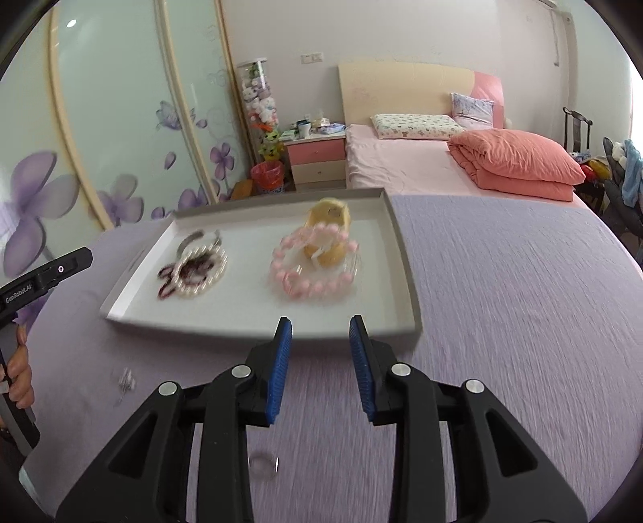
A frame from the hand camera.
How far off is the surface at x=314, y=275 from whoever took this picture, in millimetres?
Somewhere near 240 millimetres.

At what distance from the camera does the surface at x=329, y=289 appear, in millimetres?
It's 217 millimetres away.

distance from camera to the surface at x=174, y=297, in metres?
It's 0.25 metres away.

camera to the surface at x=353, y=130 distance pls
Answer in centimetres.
Depth: 168 centimetres.

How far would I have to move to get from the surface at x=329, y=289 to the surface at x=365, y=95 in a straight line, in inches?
I get 79 inches.

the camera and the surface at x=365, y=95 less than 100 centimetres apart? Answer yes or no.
no

